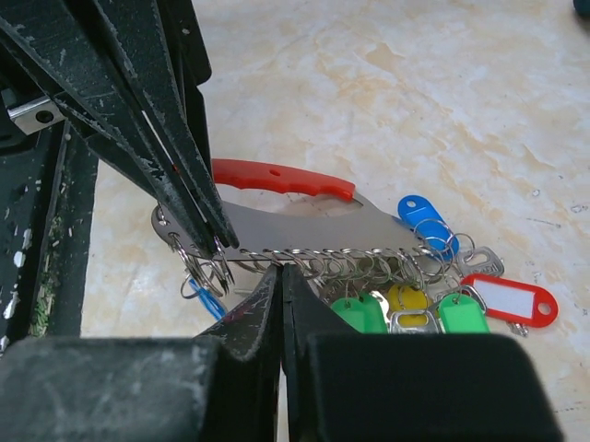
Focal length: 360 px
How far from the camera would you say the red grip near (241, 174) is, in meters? Close to 0.203 m.
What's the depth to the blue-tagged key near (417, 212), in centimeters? It's 21.7 cm away.
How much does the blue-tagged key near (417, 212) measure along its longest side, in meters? It comes to about 0.045 m.
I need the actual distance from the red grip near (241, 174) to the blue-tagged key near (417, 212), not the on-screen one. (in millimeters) Somewhere around 107 mm.
